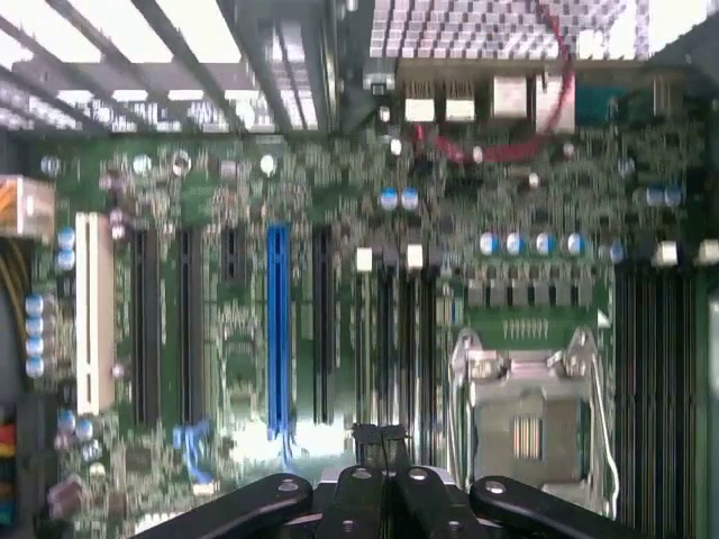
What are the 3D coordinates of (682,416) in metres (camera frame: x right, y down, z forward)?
(0.156, 0.068, 0.210)

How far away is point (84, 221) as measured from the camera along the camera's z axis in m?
0.189

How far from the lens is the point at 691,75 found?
18.3 cm

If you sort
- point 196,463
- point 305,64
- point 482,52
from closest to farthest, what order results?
point 305,64, point 482,52, point 196,463

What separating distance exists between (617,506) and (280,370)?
173 mm

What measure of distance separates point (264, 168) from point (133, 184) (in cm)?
6.1

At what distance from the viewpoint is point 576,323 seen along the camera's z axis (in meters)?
0.210

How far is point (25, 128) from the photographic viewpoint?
0.191 meters

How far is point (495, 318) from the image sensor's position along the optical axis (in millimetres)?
209

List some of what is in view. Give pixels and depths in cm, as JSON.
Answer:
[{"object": "silver processor socket", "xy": [528, 410], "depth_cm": 20.7}]

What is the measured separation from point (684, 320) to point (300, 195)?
193 millimetres

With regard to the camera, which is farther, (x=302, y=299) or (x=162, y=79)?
(x=302, y=299)

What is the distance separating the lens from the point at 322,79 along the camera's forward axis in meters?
0.146

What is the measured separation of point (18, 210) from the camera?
0.588ft

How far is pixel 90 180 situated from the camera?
0.203 m

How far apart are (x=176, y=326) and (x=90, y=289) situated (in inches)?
1.55

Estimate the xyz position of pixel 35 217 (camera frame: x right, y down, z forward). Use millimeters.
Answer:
(-139, -25, 188)

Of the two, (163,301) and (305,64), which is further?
(163,301)
